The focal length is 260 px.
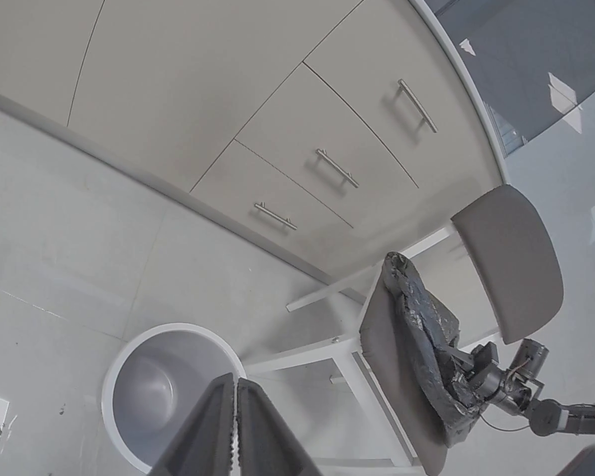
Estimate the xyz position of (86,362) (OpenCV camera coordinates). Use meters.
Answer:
(-0.412, 0.257, 0.377)

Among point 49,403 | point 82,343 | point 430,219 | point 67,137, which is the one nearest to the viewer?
point 49,403

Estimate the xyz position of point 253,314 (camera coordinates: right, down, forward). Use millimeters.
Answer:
(-132, 239, 784)

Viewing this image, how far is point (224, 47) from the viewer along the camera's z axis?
15.48 inches

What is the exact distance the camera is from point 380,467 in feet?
1.448

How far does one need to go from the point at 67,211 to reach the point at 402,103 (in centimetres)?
80.1

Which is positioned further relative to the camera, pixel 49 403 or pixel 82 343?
pixel 82 343

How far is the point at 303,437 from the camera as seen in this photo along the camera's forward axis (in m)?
0.702

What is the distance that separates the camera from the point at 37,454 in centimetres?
21.6

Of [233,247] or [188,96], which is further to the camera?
[233,247]

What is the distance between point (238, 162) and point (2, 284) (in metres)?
0.598

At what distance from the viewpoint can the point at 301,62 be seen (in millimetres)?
434

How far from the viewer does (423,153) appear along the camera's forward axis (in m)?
0.604

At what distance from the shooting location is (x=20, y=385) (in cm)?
25.3

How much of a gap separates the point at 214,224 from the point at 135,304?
389 millimetres

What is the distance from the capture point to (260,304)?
0.824 m

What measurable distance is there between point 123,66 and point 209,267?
56.7 cm

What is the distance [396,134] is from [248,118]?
32.6 cm

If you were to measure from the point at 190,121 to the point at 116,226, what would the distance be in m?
0.330

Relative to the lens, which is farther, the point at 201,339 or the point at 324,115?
the point at 324,115

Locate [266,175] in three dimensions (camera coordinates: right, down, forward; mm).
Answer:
(-72, -157, 635)

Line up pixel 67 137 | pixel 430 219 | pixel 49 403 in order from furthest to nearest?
pixel 430 219 > pixel 67 137 > pixel 49 403

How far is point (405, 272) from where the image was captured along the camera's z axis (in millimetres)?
517
